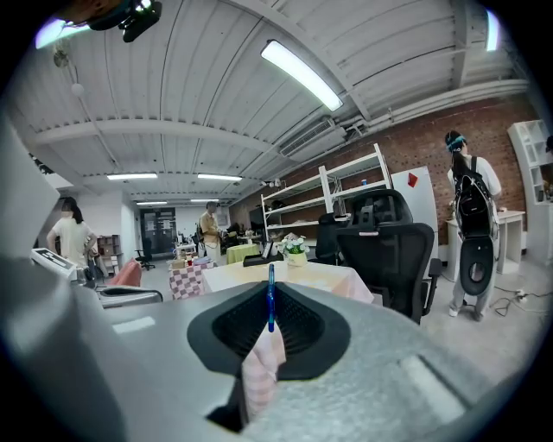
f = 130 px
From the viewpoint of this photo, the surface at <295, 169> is 3.5 meters away.
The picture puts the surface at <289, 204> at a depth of 3.7 meters.
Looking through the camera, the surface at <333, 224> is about 1.8 meters away.
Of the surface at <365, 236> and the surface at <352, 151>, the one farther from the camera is the surface at <352, 151>.
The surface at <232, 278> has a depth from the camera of 0.7 meters.
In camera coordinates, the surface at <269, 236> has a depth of 3.6 meters.
